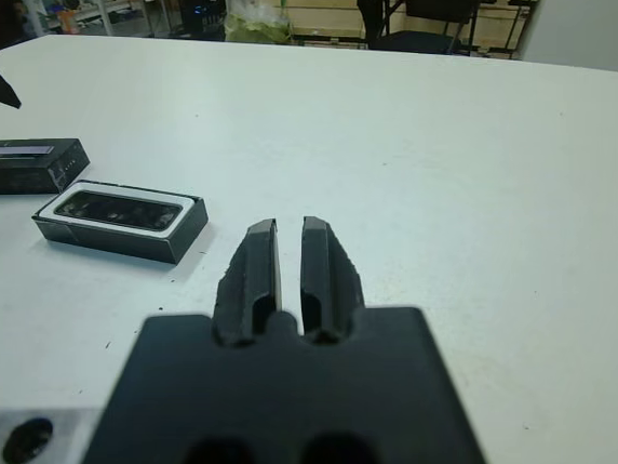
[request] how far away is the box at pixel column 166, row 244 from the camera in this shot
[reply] Looks like 20.1 cm.
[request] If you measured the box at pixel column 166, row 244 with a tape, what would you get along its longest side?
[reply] I'd say 11.1 cm.
